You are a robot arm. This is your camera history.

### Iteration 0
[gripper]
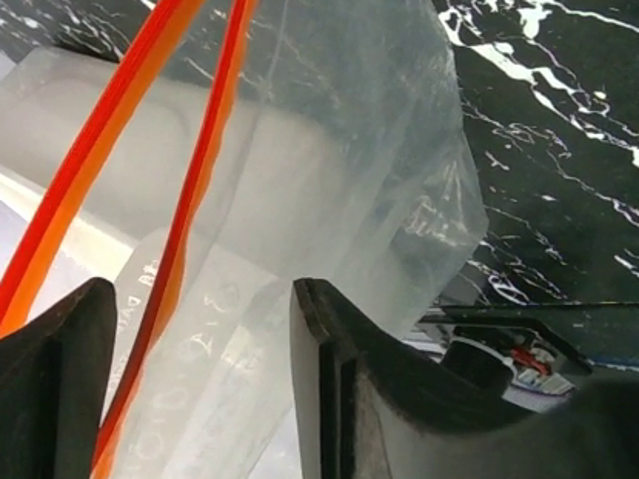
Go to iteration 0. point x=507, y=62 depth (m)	0.30
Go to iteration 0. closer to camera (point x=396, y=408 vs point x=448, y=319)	point x=396, y=408

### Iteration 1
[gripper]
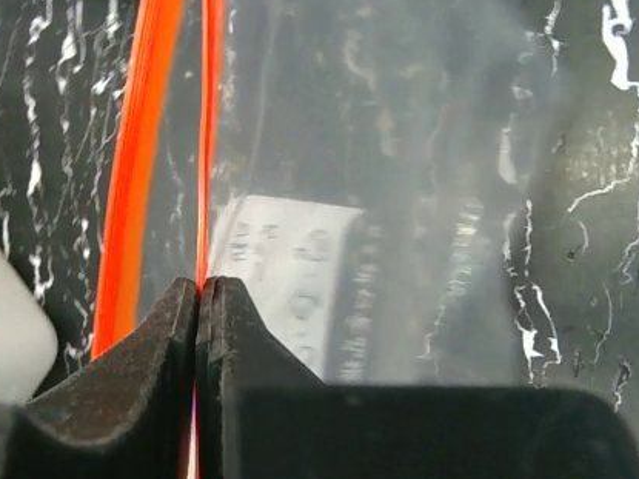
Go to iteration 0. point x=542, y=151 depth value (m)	0.34

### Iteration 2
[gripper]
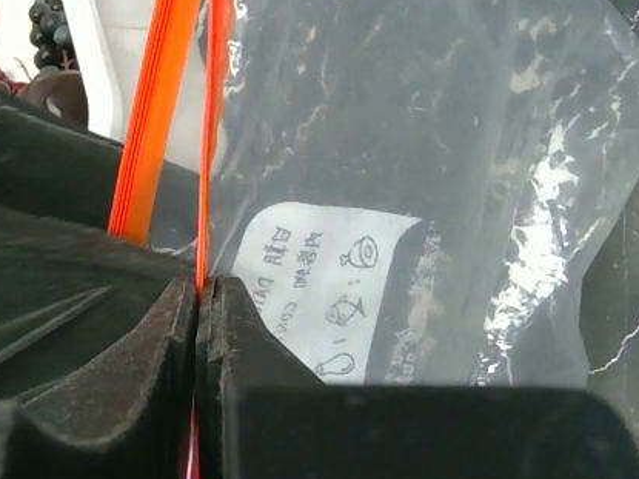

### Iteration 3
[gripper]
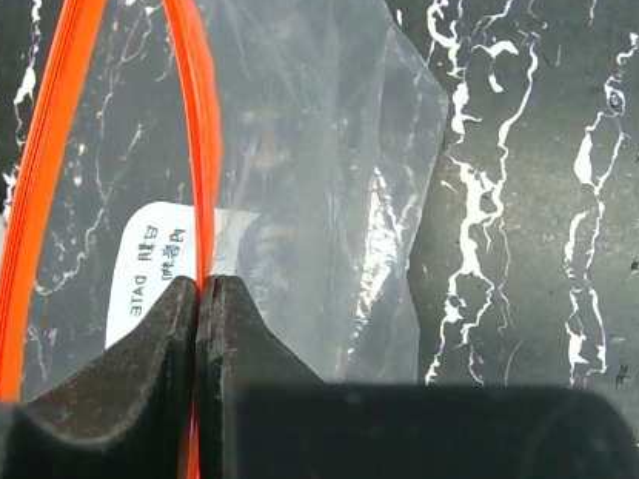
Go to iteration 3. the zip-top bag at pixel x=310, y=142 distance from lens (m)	0.41
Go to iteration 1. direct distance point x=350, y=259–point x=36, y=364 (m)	0.26
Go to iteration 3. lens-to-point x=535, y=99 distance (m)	0.38
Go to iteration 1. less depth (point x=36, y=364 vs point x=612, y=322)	point x=612, y=322
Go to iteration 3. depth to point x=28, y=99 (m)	0.46
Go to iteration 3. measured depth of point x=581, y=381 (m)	0.37
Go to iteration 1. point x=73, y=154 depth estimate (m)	0.51
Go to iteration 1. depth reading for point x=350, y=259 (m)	0.42
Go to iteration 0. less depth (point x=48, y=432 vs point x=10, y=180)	point x=48, y=432
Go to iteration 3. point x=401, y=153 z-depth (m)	0.40
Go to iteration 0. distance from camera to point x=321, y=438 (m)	0.12
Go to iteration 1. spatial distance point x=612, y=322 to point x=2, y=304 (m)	0.40
